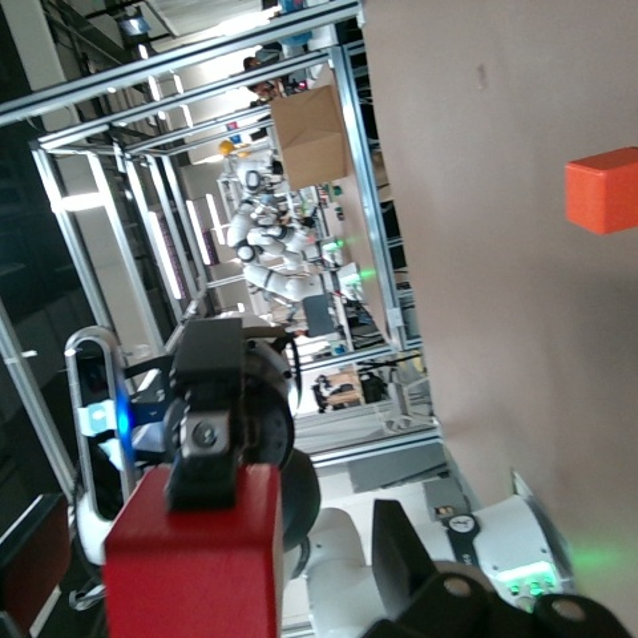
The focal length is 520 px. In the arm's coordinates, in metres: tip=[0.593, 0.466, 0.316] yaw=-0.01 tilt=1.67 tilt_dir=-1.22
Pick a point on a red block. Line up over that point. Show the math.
Red block: at (617, 189)
Where the gripper would land: (256, 501)
Error right in the image ≈ 0.037 m
Error up in the image ≈ -0.255 m (measured parallel to the ground, though from here the point appears above the landing spot)
Image right, in the arm's axes = (cos(yaw), sin(yaw)) = (cos(-0.01), sin(-0.01)) = (1.000, -0.010)
Image up, in the arm's axes = (-sin(yaw), cos(yaw)) = (0.010, 1.000)
Move = error right · image right + error up · image up = 0.037 · (1.000, -0.010) + (-0.255) · (0.010, 1.000) = (0.034, -0.255) m
Target = tip + move = (0.593, 0.466) + (0.034, -0.255) = (0.627, 0.211) m
Length of the move = √(0.034² + (-0.255)²) = 0.257 m
Lined up before moving (within 0.02 m)? 0.257 ≥ 0.02, so no
